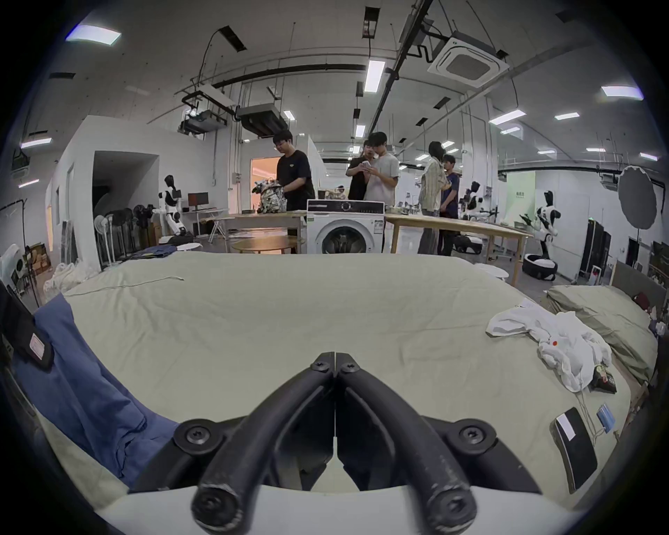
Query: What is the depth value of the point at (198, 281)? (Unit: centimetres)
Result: That's 60.1 centimetres.
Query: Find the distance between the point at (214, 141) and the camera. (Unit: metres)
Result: About 4.691 metres.
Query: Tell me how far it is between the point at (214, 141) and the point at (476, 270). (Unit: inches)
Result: I get 281.7 inches.
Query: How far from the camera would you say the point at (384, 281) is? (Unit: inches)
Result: Depth: 25.8 inches.
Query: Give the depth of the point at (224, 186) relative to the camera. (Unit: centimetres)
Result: I'd say 517.4 centimetres.
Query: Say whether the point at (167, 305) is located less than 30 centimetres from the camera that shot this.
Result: No.
